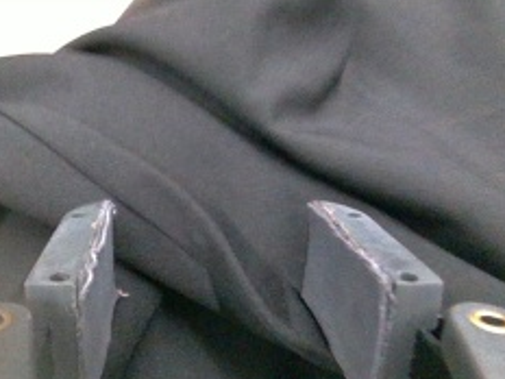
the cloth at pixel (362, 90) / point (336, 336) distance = 11.1 cm
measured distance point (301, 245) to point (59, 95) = 9.5 cm
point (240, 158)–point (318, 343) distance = 6.7 cm
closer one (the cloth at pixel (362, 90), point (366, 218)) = point (366, 218)
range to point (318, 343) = 11.0 cm
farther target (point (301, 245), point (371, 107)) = point (371, 107)
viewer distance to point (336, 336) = 9.4 cm
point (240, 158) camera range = 15.5 cm
